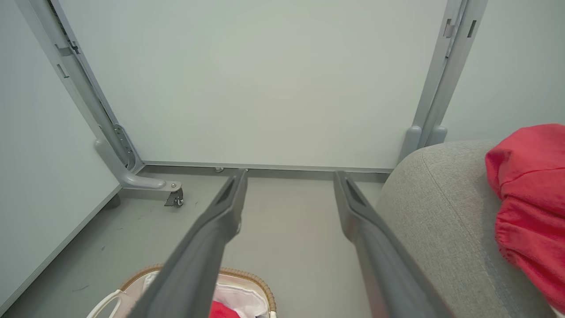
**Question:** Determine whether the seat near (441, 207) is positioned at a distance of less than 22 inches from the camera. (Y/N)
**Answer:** Y

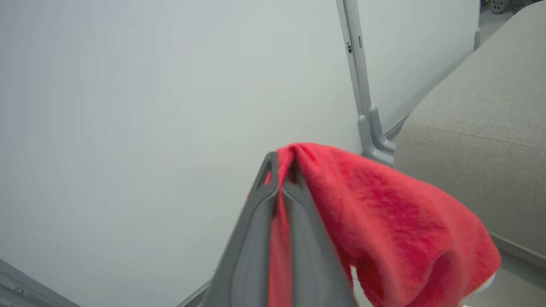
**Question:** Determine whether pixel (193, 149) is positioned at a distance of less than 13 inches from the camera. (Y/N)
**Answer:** N

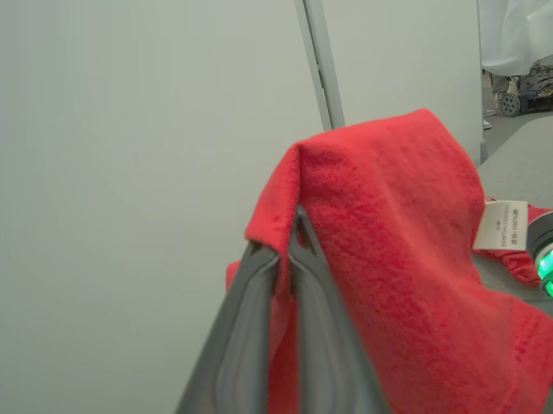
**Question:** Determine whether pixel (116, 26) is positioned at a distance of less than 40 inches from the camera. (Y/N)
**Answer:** Y

